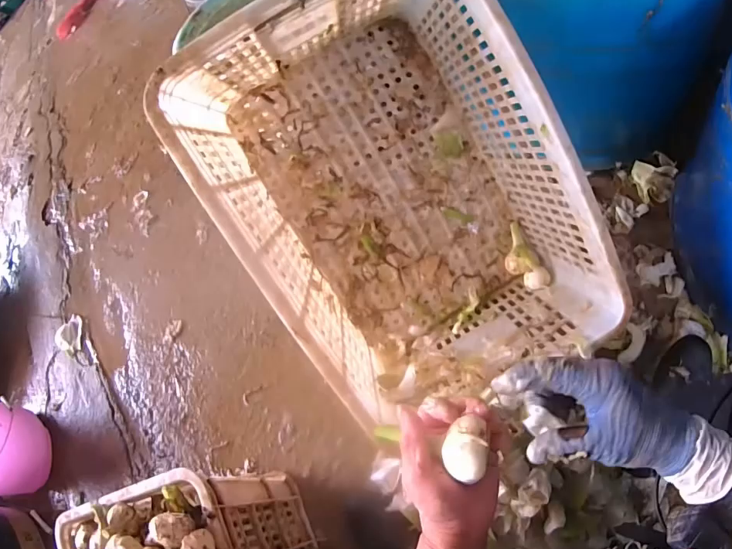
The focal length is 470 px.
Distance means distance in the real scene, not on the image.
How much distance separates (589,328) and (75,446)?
1041 mm

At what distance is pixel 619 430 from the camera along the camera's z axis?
0.26 m

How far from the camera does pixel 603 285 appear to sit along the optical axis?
1.723 feet

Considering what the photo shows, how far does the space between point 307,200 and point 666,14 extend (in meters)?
0.57

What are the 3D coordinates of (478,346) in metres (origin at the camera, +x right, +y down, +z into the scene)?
(0.153, 0.097, 0.626)

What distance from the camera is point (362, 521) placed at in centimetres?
70.0

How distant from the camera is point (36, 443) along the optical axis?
0.83 metres

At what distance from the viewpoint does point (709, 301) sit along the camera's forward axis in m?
0.61

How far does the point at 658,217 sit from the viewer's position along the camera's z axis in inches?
28.60

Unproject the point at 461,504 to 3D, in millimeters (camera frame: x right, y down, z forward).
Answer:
(68, 170, 315)

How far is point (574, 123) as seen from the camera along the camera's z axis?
2.394ft

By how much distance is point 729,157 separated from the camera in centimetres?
46.0

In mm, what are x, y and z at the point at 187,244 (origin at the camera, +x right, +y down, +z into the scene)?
(-390, -75, 984)

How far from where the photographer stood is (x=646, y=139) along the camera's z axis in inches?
28.77
